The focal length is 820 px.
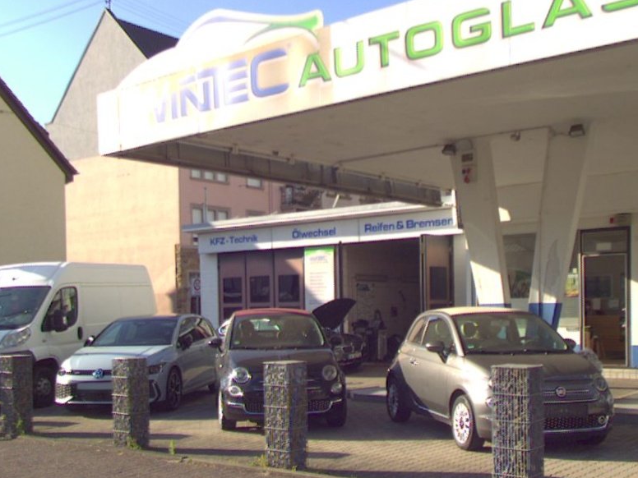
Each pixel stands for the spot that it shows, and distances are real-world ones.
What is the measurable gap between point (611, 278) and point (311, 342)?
45.3ft

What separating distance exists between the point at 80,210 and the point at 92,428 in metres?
36.7

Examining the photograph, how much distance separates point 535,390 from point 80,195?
42.8 metres

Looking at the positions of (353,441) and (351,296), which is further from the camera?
(351,296)

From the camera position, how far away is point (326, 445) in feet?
29.7

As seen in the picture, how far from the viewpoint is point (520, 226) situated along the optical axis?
719 inches

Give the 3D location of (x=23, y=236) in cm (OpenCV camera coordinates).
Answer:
(-1240, -9, 3403)

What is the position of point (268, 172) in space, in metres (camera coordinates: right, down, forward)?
(-0.84, -1.05, 13.67)

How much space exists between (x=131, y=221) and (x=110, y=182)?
278 cm

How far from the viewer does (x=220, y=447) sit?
9.12 meters

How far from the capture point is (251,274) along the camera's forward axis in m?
24.0

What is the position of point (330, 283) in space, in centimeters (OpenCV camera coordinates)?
(28, 119, 2219)

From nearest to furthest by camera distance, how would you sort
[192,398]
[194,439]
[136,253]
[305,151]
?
[194,439] → [305,151] → [192,398] → [136,253]

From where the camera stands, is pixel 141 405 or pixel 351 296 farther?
pixel 351 296

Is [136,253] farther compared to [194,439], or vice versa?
[136,253]

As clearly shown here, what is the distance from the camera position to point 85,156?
150 ft

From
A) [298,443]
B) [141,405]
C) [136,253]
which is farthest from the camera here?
[136,253]

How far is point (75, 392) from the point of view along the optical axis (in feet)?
38.0

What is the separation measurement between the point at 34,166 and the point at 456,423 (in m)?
29.7

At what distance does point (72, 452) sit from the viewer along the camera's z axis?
895 centimetres

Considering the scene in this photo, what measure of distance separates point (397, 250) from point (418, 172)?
9757 mm

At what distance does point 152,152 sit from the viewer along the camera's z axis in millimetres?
11770

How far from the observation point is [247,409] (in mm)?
9647
